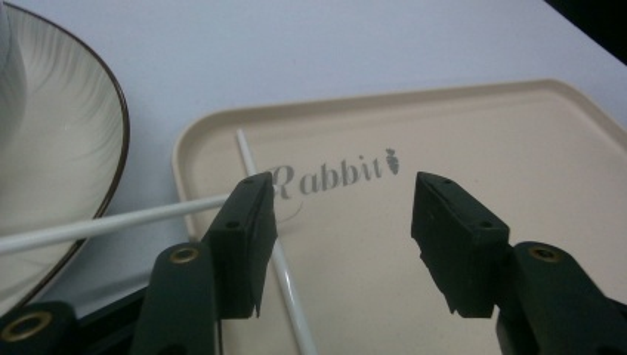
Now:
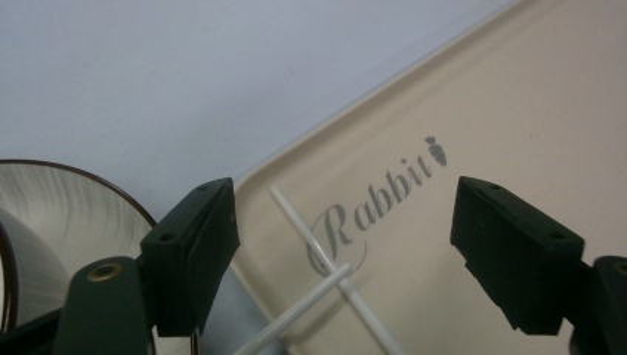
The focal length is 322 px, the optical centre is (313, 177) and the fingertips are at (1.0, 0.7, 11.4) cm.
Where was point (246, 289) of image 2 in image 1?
[176, 181]
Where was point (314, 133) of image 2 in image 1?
[292, 104]
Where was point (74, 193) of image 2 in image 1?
[64, 57]
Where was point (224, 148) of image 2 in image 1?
[210, 90]
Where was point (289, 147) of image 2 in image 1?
[266, 104]
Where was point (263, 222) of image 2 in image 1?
[219, 154]
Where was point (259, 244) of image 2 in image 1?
[206, 168]
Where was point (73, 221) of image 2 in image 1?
[51, 80]
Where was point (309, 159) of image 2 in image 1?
[281, 124]
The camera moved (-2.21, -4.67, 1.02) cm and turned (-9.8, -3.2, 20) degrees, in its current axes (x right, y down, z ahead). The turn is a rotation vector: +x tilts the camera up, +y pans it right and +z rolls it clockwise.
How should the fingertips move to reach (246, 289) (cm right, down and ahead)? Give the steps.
In image 1: (176, 181)
Lens distortion: small
With the camera's turn undone = (176, 181) rotated by (9.8, 3.2, -20) degrees = (196, 170)
Disparity in y = 170 - 289 = -119 px
Pixels from centre = 170 - 177 = -7 px
Depth = (focal length * move down - pixels from centre * move ahead) / disparity = (322 * (-4.67) - (-7) * 1.02) / (-119) = (-1503.74 - (-7.14)) / (-119) = -1496.6 / (-119) = 12.6 cm
Right of the camera = (x - centre x) * depth / focal length = (246 - 313) * 12.6 / 322 = -2.6 cm
Down from the camera = (y - centre y) * depth / focal length = (289 - 177) * 12.6 / 322 = 4.4 cm
From the fingertips = (right, down, depth) - fingertips = (-2.6, 4.4, 12.6) - (1.0, 0.7, 11.4) = (-3.6, 3.7, 1.2) cm
Between the fingers? no
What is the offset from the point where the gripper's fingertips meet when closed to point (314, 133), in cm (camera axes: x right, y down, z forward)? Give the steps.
In image 1: (292, 104)
Lens distortion: small
With the camera's turn undone = (292, 104) rotated by (9.8, 3.2, -20) degrees = (274, 54)
Disparity in y = 54 - 133 = -79 px
Pixels from centre = 54 - 177 = -123 px
Depth = (focal length * move down - pixels from centre * move ahead) / disparity = (322 * (-4.67) - (-123) * 1.02) / (-79) = (-1503.74 - (-125.46)) / (-79) = -1378.28 / (-79) = 17.4 cm
Right of the camera = (x - centre x) * depth / focal length = (314 - 313) * 17.4 / 322 = 0.1 cm
Down from the camera = (y - centre y) * depth / focal length = (133 - 177) * 17.4 / 322 = -2.4 cm
From the fingertips = (right, down, depth) - fingertips = (0.1, -2.4, 17.4) - (1.0, 0.7, 11.4) = (-0.9, -3.1, 6.0) cm
Between the fingers? no
